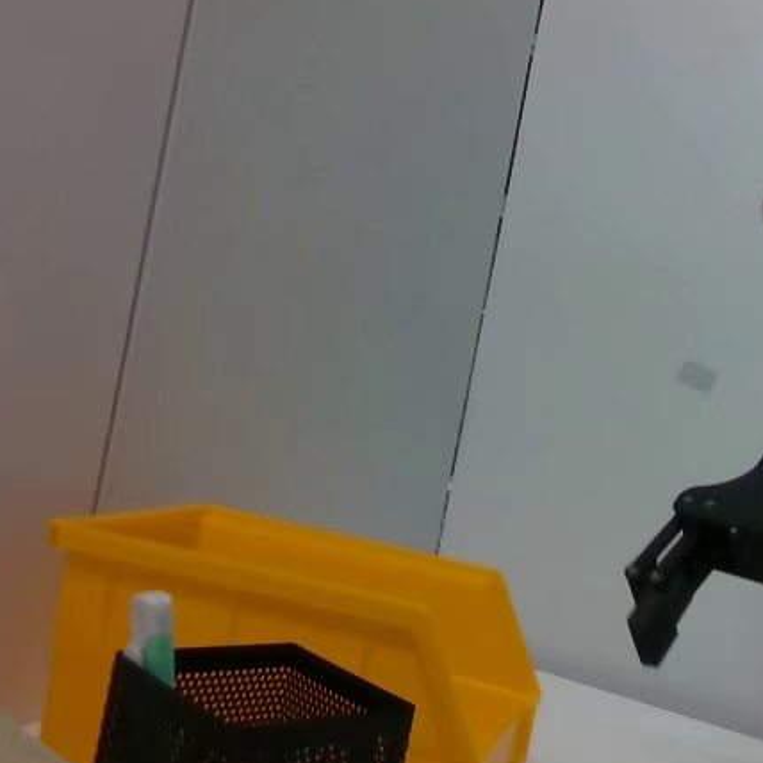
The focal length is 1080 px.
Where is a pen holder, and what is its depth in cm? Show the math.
Location: (266, 733)
Endpoints: (100, 731), (409, 731)
Size in the image = 409 - 100 = 309 px
Actual size ≈ 9.7 cm
Depth = focal length × actual size / size in the image = 1080 × 9.7 / 309 = 33.9 cm
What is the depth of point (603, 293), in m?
0.900
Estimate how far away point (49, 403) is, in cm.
54.4
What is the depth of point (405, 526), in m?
0.882
